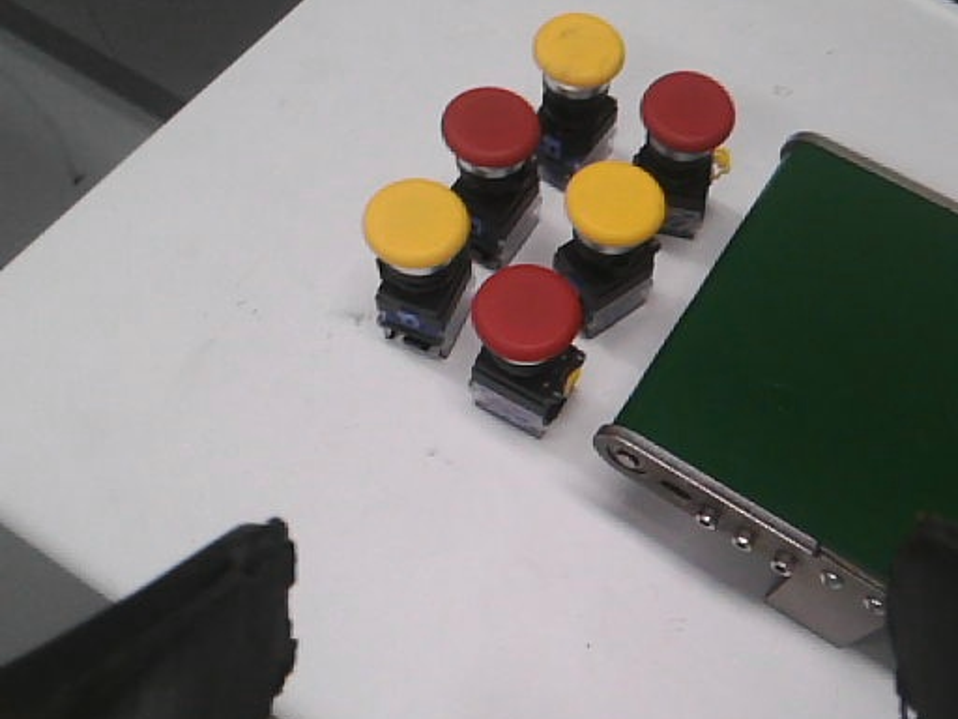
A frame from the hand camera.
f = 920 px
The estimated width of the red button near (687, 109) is 3.8 centimeters.
